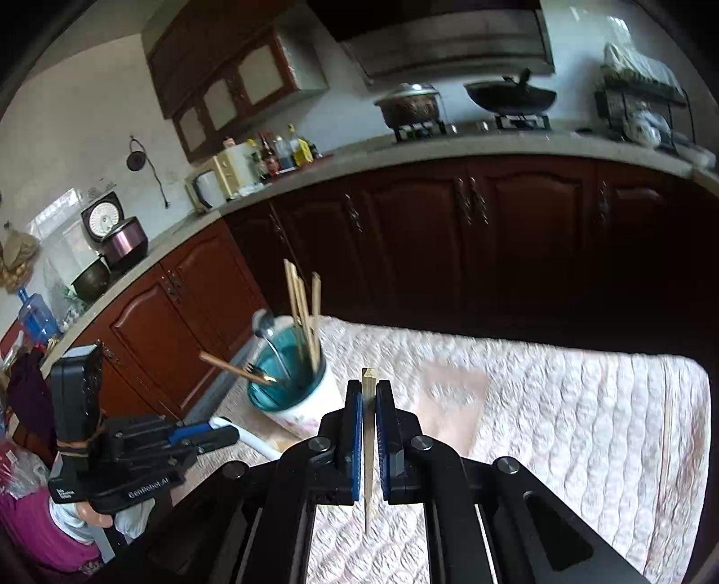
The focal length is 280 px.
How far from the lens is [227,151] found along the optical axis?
1.19 metres

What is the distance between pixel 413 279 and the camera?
104.3 cm

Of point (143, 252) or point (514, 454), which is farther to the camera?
point (143, 252)

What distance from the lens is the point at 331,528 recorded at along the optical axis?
0.897ft

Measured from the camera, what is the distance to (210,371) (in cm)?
130.9

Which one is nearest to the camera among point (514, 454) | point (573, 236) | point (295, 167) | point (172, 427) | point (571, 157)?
point (172, 427)

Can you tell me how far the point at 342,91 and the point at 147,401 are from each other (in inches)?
71.83

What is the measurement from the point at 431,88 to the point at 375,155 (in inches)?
14.73

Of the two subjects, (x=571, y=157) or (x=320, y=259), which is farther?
(x=320, y=259)

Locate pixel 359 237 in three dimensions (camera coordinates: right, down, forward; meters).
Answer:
(-0.010, -0.310, 1.023)

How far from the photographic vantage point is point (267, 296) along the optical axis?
61.44 inches

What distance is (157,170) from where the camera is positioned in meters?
1.26

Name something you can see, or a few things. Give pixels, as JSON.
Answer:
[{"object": "single wooden chopstick", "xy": [369, 431]}]

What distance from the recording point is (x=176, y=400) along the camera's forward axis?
3.711 ft

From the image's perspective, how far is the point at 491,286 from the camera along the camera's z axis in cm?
90.0

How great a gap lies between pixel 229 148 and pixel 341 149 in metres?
0.63

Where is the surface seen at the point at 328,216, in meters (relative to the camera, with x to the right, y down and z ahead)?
(-0.129, -0.396, 1.015)

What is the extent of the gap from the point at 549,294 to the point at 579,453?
72.4 cm
